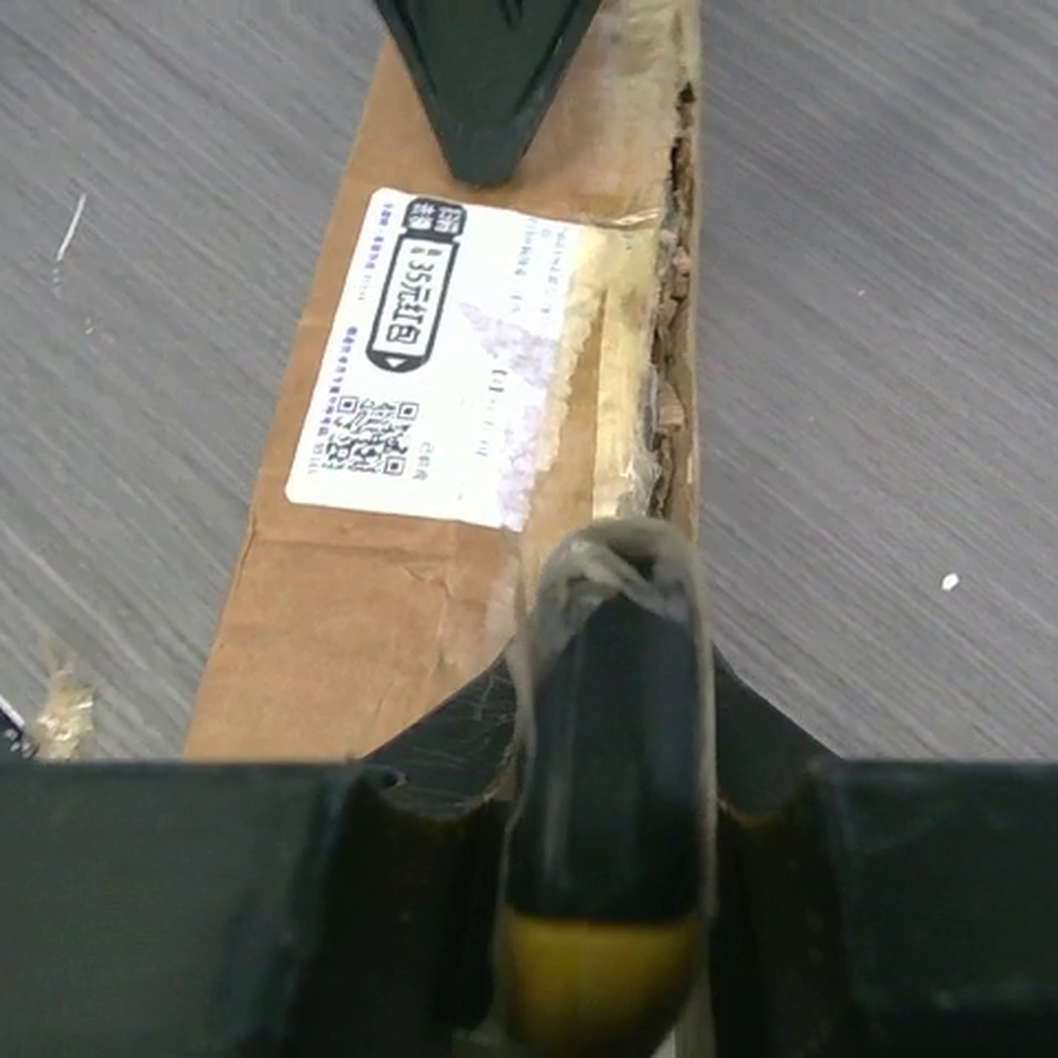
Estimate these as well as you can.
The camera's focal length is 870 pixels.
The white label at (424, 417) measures 4 centimeters across.
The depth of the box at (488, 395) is 17 centimeters.
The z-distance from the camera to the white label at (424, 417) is 17 centimeters.
